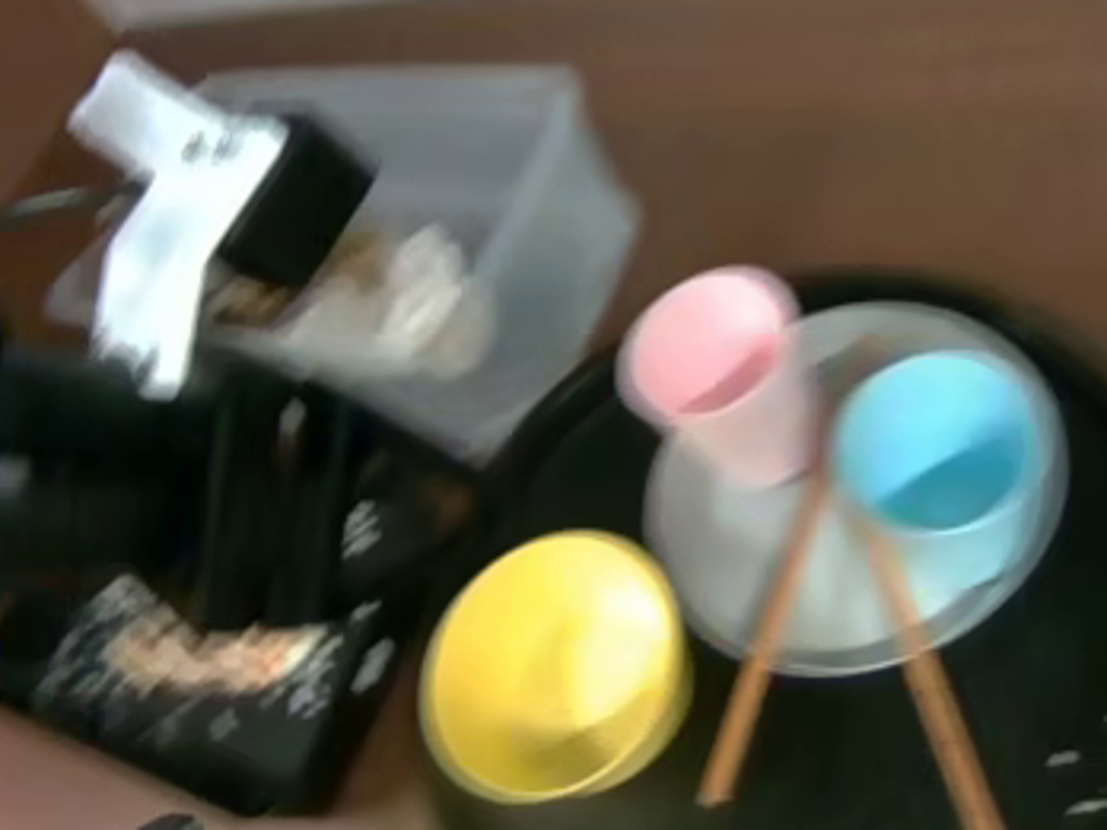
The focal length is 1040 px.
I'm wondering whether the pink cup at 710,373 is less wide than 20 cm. yes
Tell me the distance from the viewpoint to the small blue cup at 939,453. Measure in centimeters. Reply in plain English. Along the camera's viewing axis, the small blue cup at 939,453 is 43.0 cm out.
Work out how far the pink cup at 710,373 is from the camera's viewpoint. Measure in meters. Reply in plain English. In camera coordinates, the pink cup at 710,373 has a depth of 0.485 m.
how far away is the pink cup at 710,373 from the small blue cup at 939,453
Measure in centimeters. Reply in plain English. The direct distance between the small blue cup at 939,453 and the pink cup at 710,373 works out to 11.6 cm.
